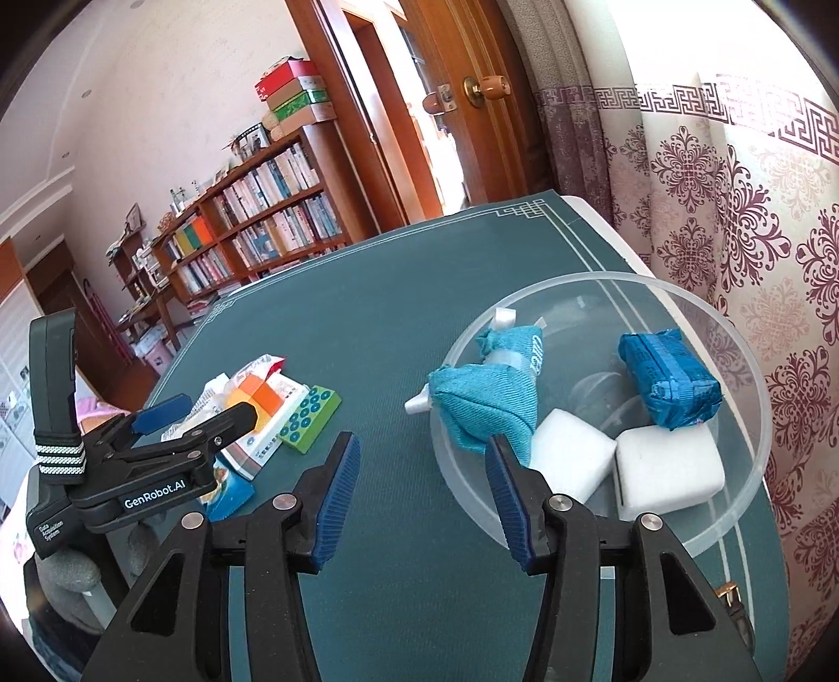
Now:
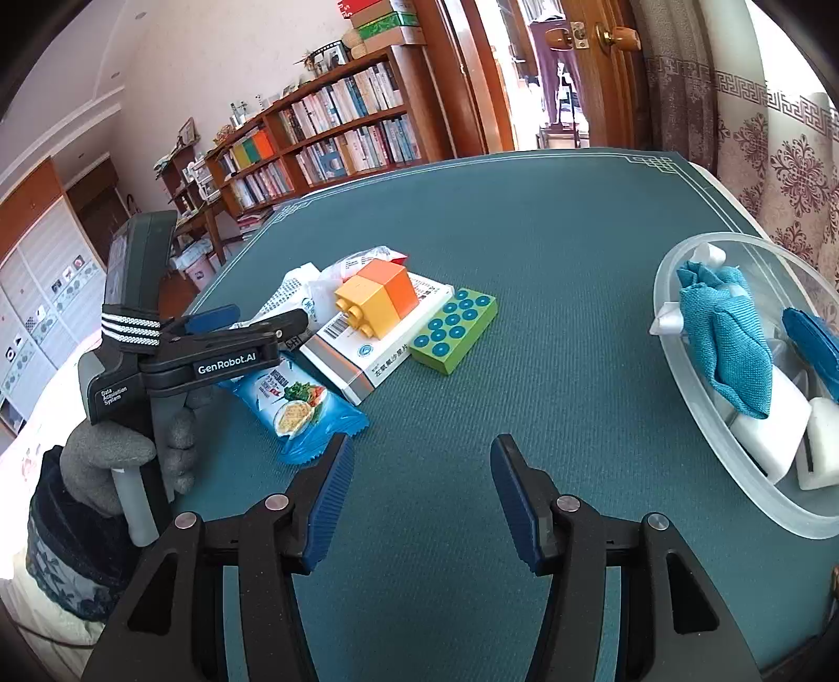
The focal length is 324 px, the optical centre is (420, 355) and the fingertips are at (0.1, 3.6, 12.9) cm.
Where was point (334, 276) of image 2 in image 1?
[230, 388]
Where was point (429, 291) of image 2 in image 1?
[291, 391]
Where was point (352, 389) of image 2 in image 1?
[244, 469]
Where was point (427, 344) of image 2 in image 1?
[287, 433]
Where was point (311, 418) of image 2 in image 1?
[220, 491]
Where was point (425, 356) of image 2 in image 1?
[287, 442]
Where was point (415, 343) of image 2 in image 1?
[280, 433]
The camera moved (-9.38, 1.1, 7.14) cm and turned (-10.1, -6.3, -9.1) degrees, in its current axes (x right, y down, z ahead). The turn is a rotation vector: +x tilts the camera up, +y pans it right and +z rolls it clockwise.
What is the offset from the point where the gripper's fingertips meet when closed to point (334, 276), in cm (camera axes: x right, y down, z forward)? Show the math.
Match in image 1: (230, 388)
Lens distortion: too large to triangulate
Estimated depth ≈ 23.6 cm
Right of the camera ≈ -6.6 cm
Down from the camera ≈ -6.0 cm
Offset = (right, down, depth) − fingertips = (-6.6, -6.0, 23.6) − (0.1, 3.6, 12.9) = (-6.7, -9.6, 10.7) cm
Between the fingers? no
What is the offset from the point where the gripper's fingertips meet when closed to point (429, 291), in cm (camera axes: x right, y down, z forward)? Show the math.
Match in image 1: (291, 391)
Lens distortion: too large to triangulate
Estimated depth ≈ 22.2 cm
Right of the camera = (x − centre x) × depth ÷ focal length = (429 − 420) × 22.2 ÷ 324 = 0.6 cm
Down from the camera = (y − centre y) × depth ÷ focal length = (291 − 355) × 22.2 ÷ 324 = -4.4 cm
Offset = (right, down, depth) − fingertips = (0.6, -4.4, 22.2) − (0.1, 3.6, 12.9) = (0.5, -8.0, 9.3) cm
Between the fingers? no
